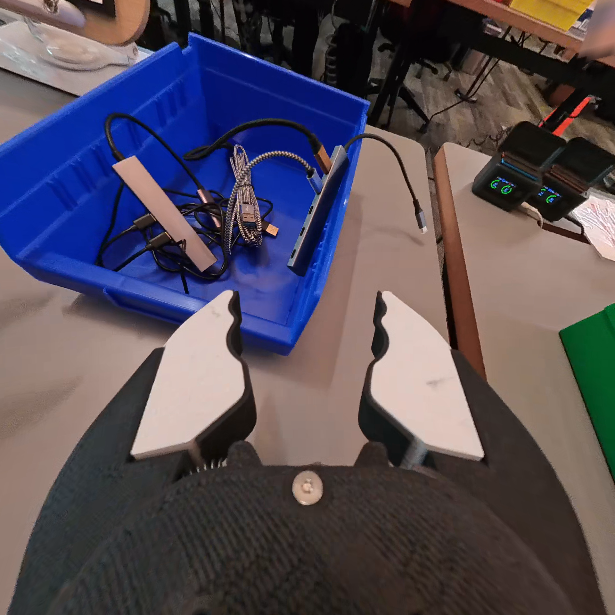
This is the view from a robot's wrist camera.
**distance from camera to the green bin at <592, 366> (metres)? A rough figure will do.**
Maybe 0.27m.

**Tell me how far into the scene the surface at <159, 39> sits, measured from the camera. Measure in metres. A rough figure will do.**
Roughly 1.46m.

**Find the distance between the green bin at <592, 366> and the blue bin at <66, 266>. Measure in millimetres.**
Just about 483mm.

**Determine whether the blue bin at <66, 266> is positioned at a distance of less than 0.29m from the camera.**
yes

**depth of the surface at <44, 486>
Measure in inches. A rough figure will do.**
Maybe 6in.

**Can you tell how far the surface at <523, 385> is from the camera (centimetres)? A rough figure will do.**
About 26cm.

